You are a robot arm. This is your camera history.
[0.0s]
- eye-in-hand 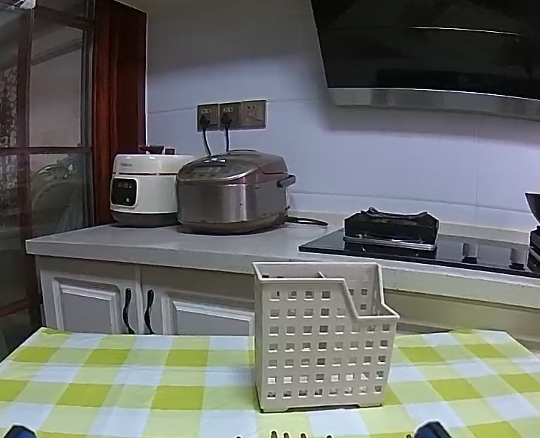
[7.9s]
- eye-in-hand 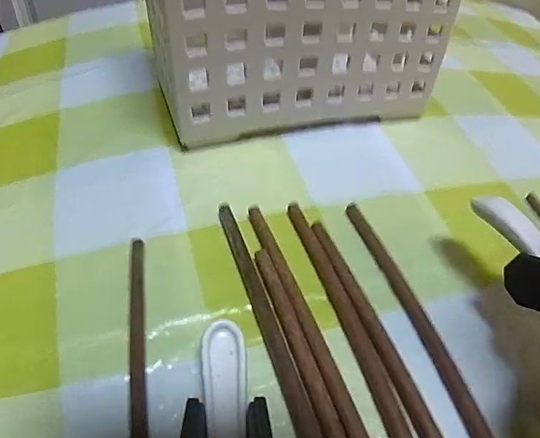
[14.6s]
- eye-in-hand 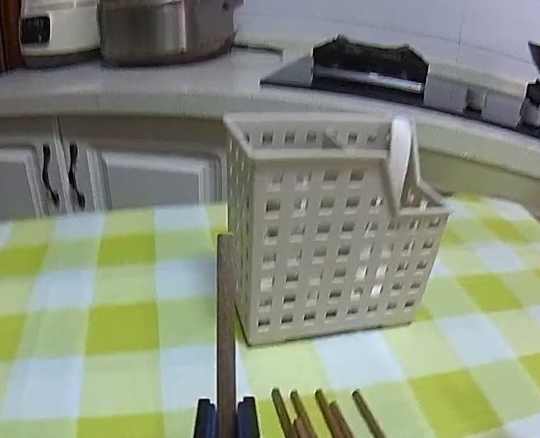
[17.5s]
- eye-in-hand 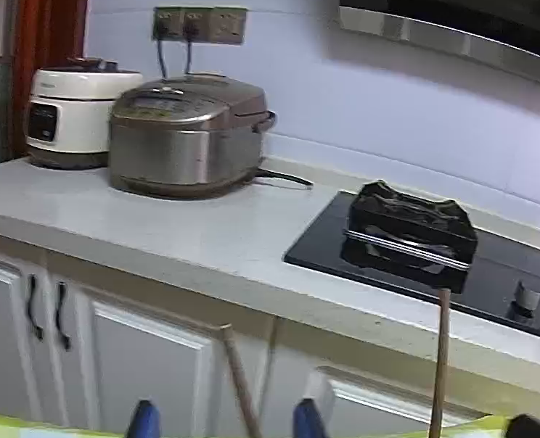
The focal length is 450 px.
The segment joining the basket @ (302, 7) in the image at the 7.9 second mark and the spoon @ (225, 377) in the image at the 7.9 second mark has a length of 15.0 cm.
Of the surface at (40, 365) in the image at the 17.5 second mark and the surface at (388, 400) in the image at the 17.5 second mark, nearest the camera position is the surface at (388, 400) in the image at the 17.5 second mark.
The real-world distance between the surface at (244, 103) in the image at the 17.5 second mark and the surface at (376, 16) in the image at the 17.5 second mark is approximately 34.6 cm.
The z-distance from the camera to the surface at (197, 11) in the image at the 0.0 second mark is 154.4 cm.
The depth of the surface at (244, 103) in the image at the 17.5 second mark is 82.7 cm.
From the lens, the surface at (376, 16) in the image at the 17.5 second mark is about 86.3 cm away.
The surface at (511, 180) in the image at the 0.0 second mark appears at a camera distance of 120.1 cm.
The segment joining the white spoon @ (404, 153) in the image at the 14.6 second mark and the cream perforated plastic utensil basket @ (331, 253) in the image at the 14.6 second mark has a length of 10.8 cm.
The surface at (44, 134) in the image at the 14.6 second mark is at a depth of 77.8 cm.
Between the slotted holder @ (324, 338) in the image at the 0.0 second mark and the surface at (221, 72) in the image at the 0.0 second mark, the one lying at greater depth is the surface at (221, 72) in the image at the 0.0 second mark.
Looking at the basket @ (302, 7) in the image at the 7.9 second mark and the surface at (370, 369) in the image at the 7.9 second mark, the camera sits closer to the surface at (370, 369) in the image at the 7.9 second mark.
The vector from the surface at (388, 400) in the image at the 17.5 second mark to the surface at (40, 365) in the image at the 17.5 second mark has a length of 63.5 cm.
